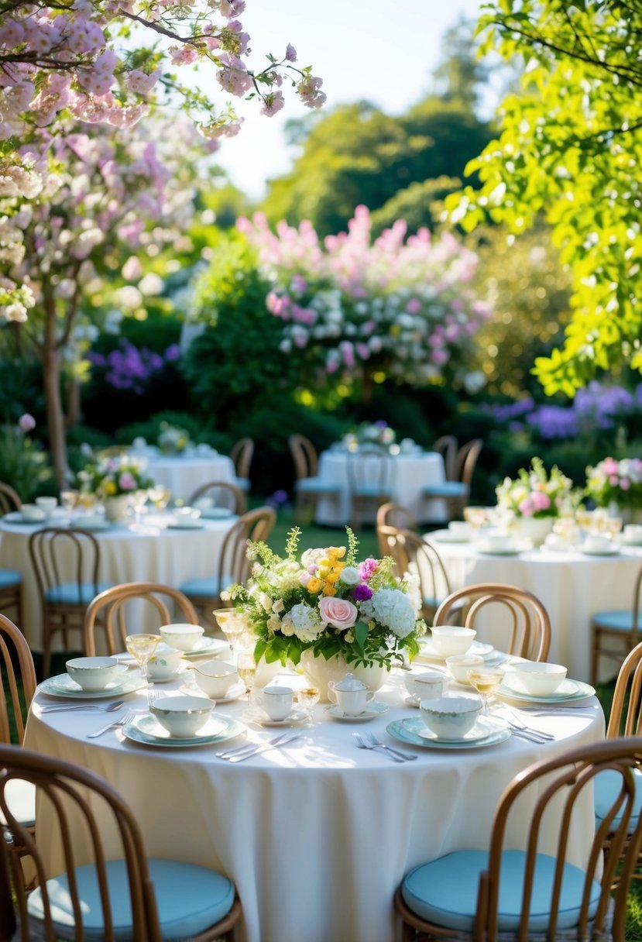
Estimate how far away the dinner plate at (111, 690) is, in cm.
313.5
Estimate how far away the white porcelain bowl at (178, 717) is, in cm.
266.0
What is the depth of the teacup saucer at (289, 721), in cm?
286.7
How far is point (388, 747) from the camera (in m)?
2.627
